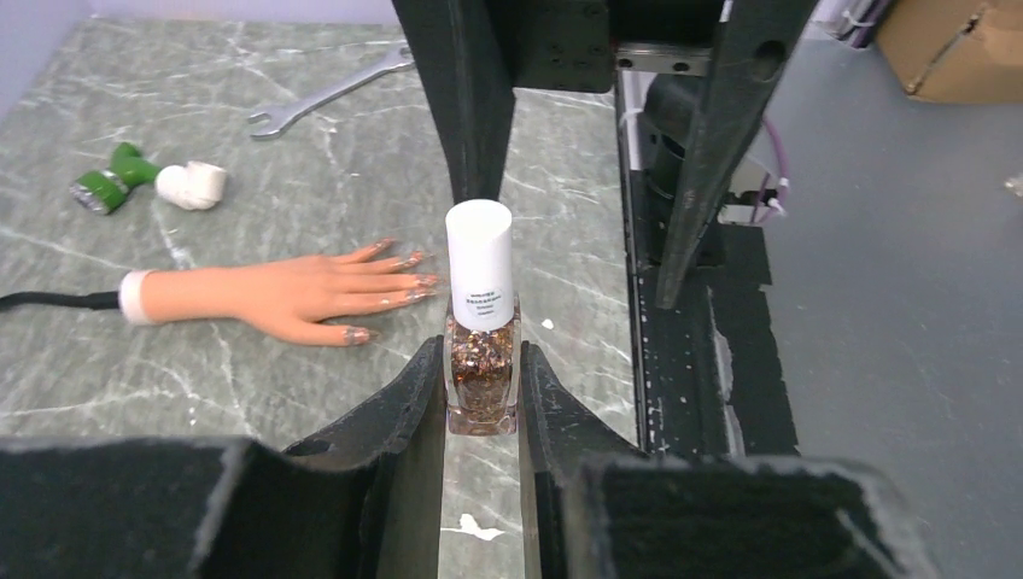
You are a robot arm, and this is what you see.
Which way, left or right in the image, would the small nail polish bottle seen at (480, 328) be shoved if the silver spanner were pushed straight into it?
right
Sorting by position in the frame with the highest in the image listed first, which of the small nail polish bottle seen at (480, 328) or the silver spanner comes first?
the silver spanner
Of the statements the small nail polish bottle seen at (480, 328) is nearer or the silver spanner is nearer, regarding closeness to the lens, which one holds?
the small nail polish bottle is nearer
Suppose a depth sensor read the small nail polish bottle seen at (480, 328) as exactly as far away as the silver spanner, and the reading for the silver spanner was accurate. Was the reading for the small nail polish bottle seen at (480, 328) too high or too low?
too high
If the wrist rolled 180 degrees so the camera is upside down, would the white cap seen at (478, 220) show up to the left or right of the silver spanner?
left
